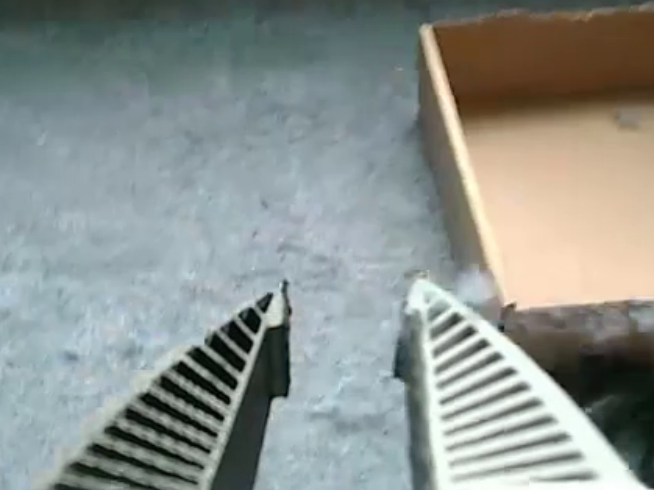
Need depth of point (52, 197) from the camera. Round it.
33 cm.
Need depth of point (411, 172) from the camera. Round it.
33 cm.
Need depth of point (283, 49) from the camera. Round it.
39 cm.
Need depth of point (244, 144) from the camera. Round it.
35 cm.
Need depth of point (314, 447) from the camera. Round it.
25 cm.
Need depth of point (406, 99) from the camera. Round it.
36 cm.
